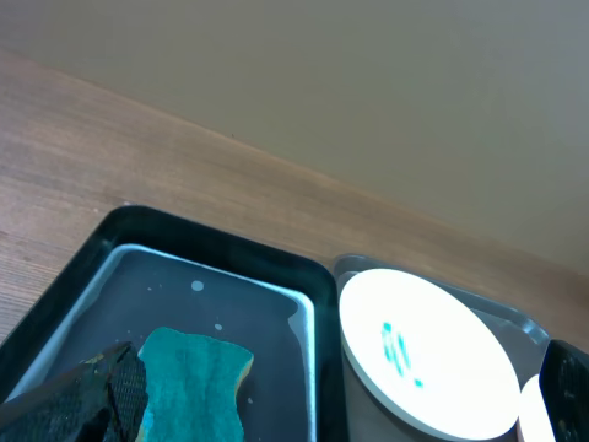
**Question:** In this wrist-cam shot, is the green sponge located at x=199, y=366 on the left or the right side of the fingers? Answer in JSON.
**Answer:** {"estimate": "left"}

**Question:** I'm the arm. In my wrist camera, how far is the green sponge located at x=199, y=366 above or below where I'm pointing? I need it in millimetres. Answer in JSON. Use signs: + is down.
**Answer:** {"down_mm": 108}

**Question:** After a 170 millimetres push forward along its pointing axis, is the end effector still shy of the green sponge located at x=199, y=366? Answer in JSON.
**Answer:** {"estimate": false}

